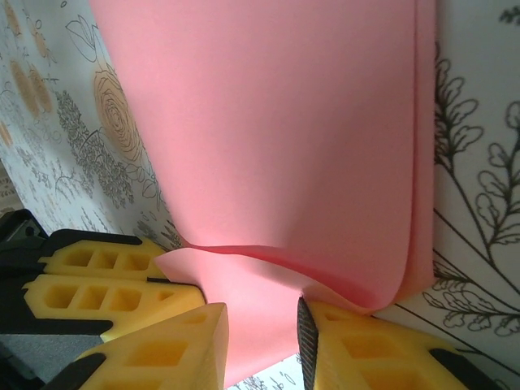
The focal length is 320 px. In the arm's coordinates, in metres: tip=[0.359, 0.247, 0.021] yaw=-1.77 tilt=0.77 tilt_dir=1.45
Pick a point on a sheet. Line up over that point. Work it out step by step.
Sheet: pixel (477, 61)
Where the gripper would land: (279, 304)
Offset right in the image ≈ 0.034 m
Offset up in the image ≈ 0.071 m
Image right, in the arm's axes = (cos(yaw), sin(yaw)) = (cos(-1.77), sin(-1.77)) = (-0.198, -0.980)
Image up, in the arm's axes = (-sin(yaw), cos(yaw)) = (0.980, -0.198)
Move = offset right * image right + offset up * image up = 0.034 * (-0.198, -0.980) + 0.071 * (0.980, -0.198) = (0.063, -0.047) m
New position = tip + move = (0.359, 0.247) + (0.063, -0.047) = (0.422, 0.200) m
Length of the move = sqrt(0.063^2 + (-0.047)^2) = 0.079 m
Lined up before moving (within 0.02 m)? 0.079 >= 0.02, so no
